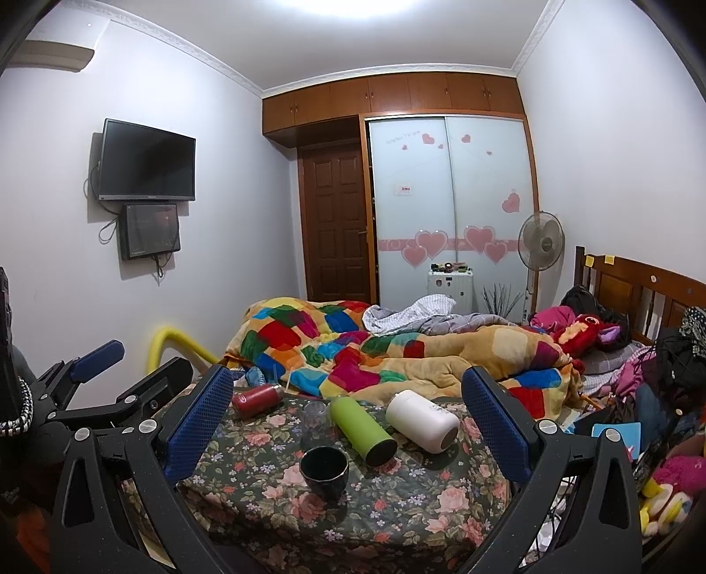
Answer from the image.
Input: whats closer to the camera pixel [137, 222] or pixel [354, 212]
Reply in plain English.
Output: Pixel [137, 222] is the nearer one.
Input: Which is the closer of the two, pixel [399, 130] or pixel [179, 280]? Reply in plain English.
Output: The closer one is pixel [179, 280].
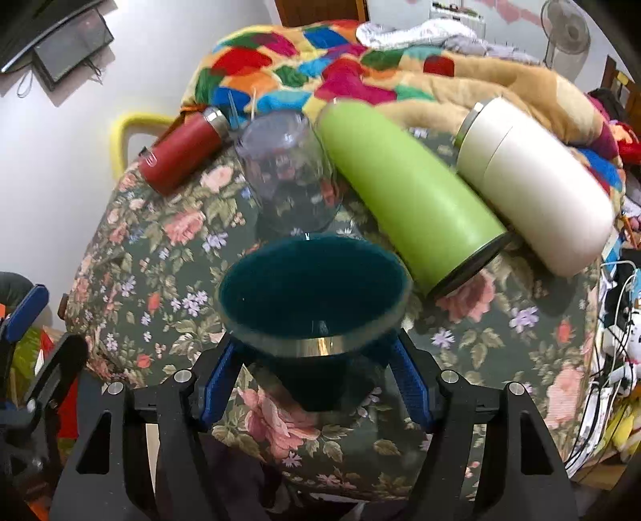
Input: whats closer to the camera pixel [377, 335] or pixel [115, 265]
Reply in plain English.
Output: Pixel [377, 335] is the nearer one.
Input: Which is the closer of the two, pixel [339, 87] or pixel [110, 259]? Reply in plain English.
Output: The closer one is pixel [110, 259].
